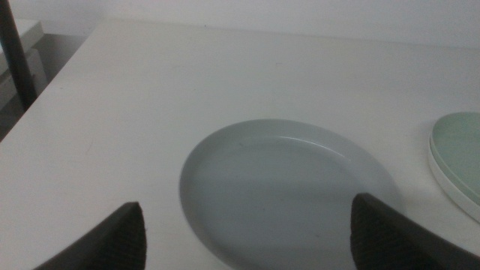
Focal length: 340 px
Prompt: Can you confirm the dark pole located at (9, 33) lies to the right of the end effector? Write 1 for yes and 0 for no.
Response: 0

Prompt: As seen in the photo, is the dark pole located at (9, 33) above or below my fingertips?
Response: Above

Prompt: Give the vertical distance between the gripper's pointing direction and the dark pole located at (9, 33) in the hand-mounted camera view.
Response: Up: 3.8 cm

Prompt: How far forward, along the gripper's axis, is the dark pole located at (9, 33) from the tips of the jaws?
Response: Approximately 27.8 cm

